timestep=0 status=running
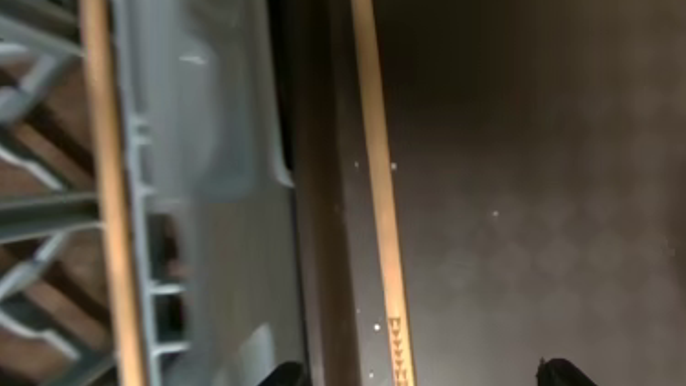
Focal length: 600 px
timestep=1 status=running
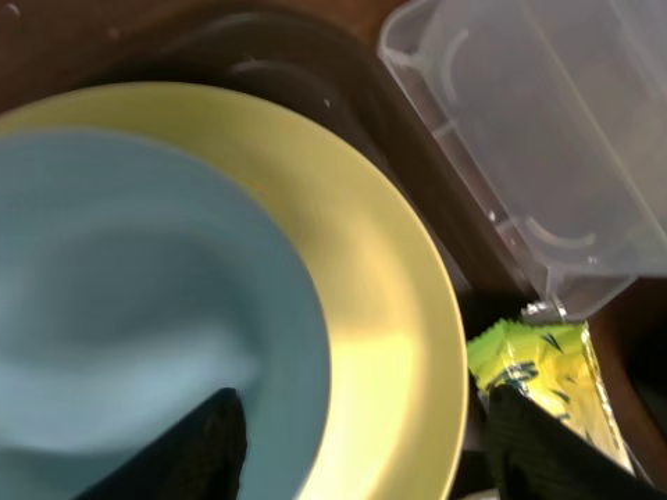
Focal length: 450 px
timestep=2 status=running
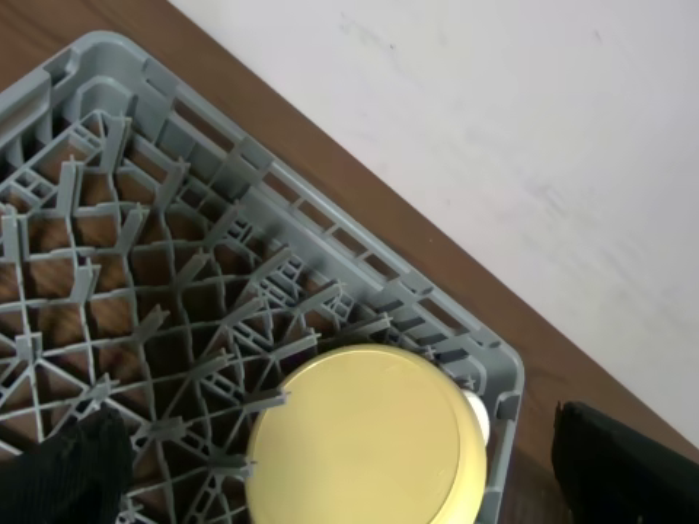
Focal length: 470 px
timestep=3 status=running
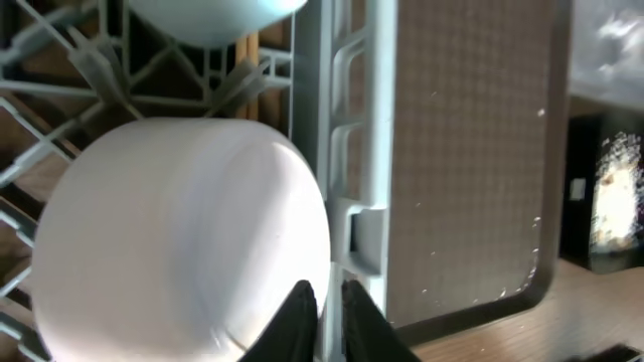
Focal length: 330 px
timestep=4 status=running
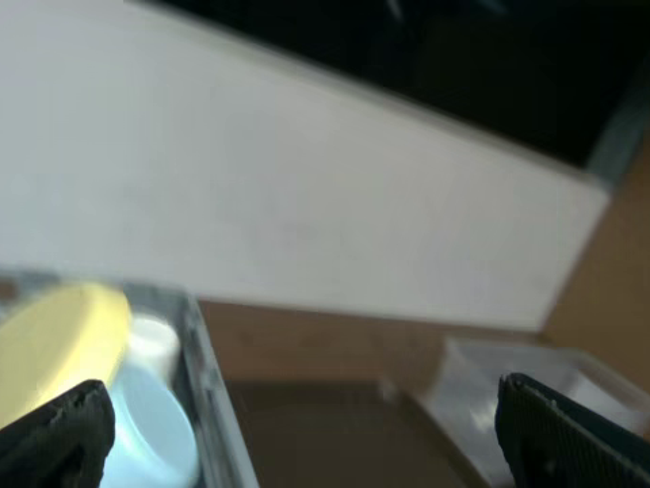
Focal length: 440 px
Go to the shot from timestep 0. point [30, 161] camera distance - 19.4 centimeters.
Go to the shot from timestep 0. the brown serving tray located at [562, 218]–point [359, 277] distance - 7.4 centimeters.
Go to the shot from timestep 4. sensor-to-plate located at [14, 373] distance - 25.4 centimeters.
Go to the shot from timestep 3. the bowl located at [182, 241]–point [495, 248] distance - 33.0 centimeters.
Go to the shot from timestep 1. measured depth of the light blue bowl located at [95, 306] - 14.7 centimeters.
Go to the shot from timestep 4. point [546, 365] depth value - 69.7 centimeters.
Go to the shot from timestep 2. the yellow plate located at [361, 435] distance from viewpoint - 34.5 centimeters.
